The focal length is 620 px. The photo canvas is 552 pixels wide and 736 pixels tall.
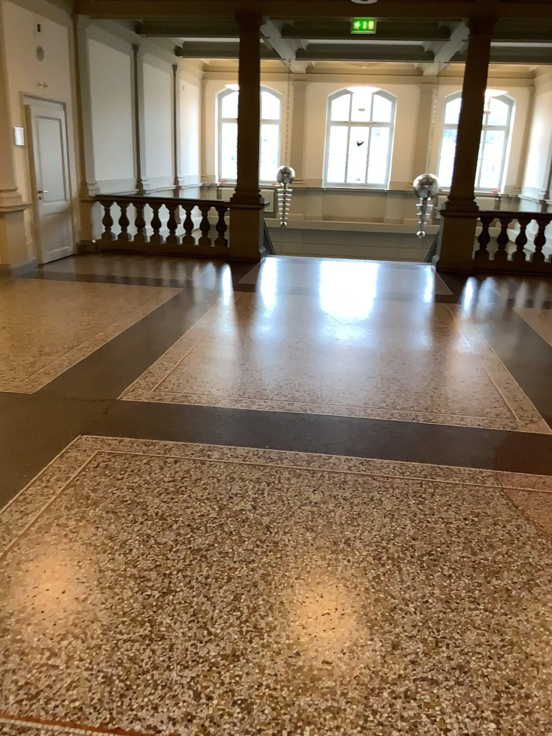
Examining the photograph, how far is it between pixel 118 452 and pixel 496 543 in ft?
6.30

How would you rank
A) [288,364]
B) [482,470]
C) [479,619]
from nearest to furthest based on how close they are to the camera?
[479,619], [482,470], [288,364]

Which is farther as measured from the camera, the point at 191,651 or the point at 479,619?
the point at 479,619

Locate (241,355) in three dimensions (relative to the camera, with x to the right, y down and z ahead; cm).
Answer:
(-27, -10, 498)

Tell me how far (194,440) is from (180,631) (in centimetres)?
153

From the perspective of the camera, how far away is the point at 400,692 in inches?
74.0

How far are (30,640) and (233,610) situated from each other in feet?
2.18

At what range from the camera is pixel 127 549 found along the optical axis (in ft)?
8.23

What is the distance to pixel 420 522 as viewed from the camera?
2.77m

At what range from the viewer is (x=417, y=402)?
4.14m

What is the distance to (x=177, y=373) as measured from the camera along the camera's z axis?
455cm

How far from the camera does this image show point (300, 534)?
2657mm

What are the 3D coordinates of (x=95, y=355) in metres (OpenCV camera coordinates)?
(-1.41, -0.10, 4.85)

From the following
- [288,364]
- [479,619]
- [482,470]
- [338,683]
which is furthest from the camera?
[288,364]

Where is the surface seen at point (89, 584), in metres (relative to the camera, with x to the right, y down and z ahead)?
(-0.69, 0.79, 2.30)

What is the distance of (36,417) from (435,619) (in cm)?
259

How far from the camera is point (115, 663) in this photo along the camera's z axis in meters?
1.95

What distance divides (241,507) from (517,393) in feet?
8.02

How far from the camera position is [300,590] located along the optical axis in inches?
90.8

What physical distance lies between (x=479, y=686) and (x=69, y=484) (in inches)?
78.0

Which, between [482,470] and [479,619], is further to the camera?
[482,470]

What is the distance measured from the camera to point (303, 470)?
10.6 feet
